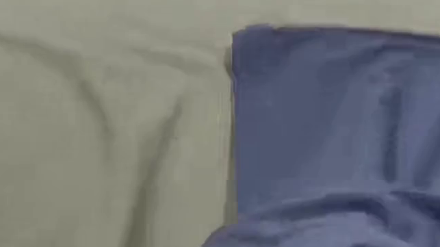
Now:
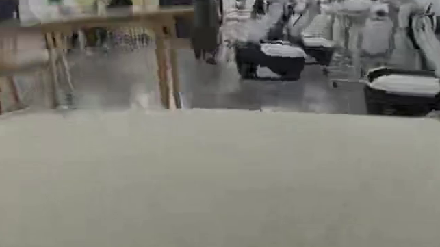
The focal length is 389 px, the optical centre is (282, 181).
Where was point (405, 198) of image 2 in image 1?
out of view
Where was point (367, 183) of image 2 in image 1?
out of view
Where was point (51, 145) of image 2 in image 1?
out of view
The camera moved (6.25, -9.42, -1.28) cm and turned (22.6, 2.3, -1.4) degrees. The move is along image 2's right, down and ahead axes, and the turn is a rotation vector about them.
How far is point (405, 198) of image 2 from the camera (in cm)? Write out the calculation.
Same point in image 1: out of view, so can't triangulate
Depth ≈ 69.7 cm
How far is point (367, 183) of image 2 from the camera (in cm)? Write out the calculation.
Same point in image 1: out of view, so can't triangulate
Depth ≈ 73.9 cm
